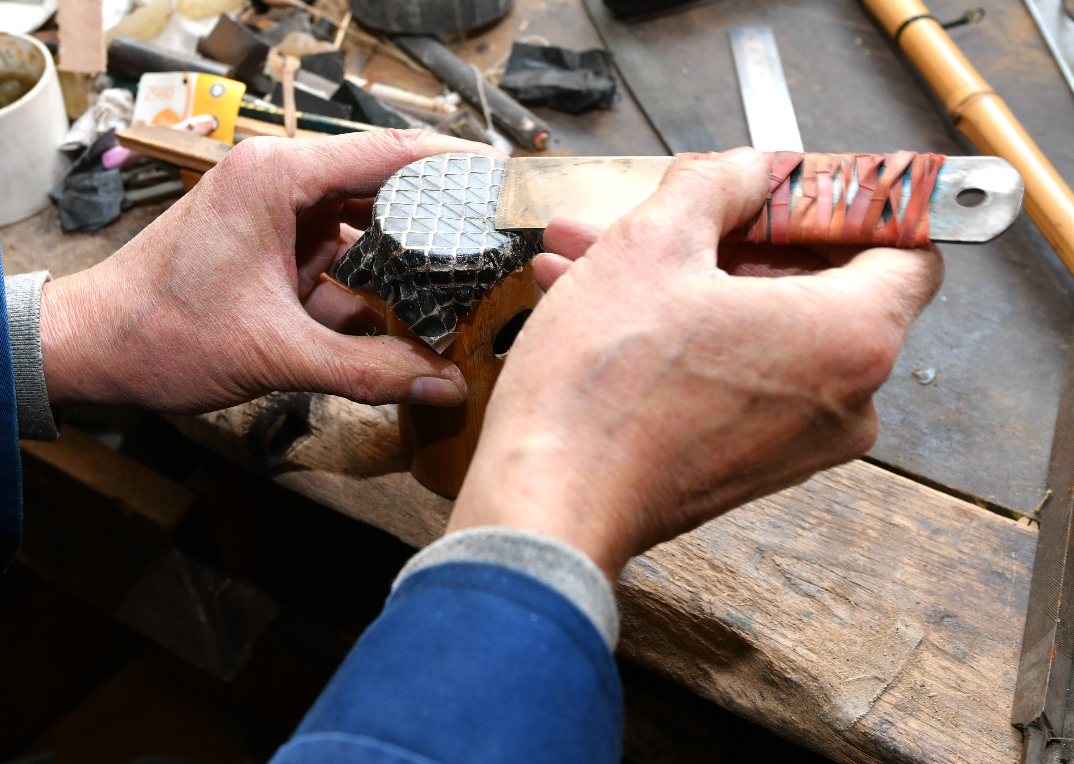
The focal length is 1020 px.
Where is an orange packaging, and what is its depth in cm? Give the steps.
Pixel: (189, 100)
Edges: (138, 95), (237, 105)
Size in the image = √((237 − 138)² + (105 − 95)²) = 100 px
True size ≈ 6.3 cm
Distance = focal length × true size / size in the image = 1020 × 6.3 / 100 = 64.3 cm
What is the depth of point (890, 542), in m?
0.482
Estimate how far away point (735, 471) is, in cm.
38.5
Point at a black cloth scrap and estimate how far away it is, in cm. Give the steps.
Pixel: (560, 77)
Edges: (505, 71), (614, 85)
Size in the image = √((614 − 505)² + (85 − 71)²) = 110 px
True size ≈ 7.8 cm
Distance = focal length × true size / size in the image = 1020 × 7.8 / 110 = 72.3 cm
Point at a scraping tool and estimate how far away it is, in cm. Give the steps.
Pixel: (633, 180)
Edges: (500, 189), (1019, 198)
Size in the image = √((1019 − 500)² + (198 − 189)²) = 519 px
True size ≈ 21.5 cm
Distance = focal length × true size / size in the image = 1020 × 21.5 / 519 = 42.3 cm
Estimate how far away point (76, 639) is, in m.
0.931
